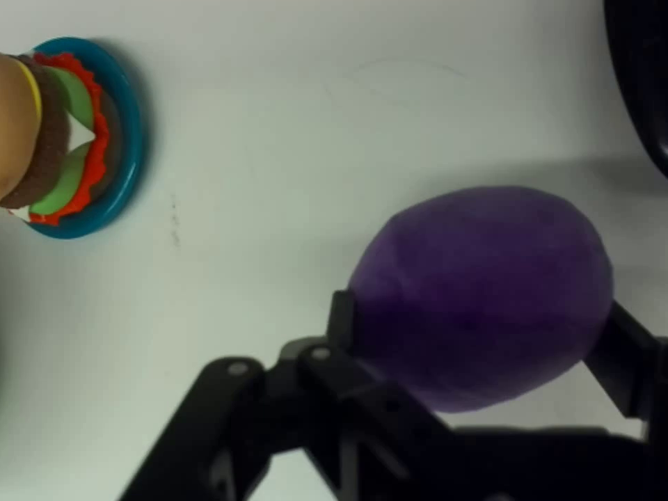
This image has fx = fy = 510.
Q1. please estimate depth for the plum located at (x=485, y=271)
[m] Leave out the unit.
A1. 0.134

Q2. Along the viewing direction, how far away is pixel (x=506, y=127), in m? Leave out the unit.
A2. 0.193

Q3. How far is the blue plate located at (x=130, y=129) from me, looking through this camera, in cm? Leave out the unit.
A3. 24.6

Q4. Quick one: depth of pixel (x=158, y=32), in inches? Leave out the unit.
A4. 10.1

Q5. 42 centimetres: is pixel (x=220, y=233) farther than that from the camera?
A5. no

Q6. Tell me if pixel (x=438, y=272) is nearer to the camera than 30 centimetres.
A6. yes

